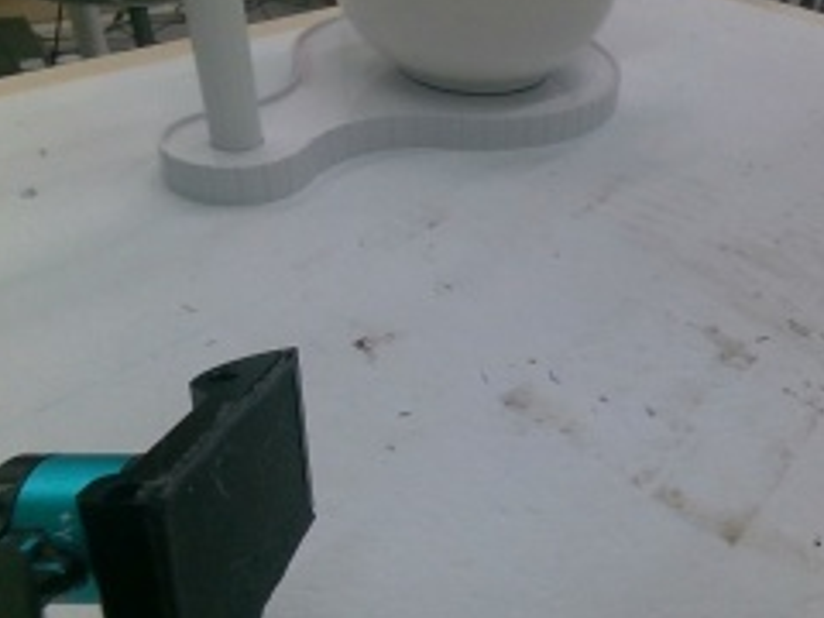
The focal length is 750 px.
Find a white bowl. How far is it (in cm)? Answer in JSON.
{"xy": [478, 25], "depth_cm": 30.6}
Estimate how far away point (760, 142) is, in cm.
37.7
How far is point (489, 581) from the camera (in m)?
0.168
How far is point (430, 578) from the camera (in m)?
0.167
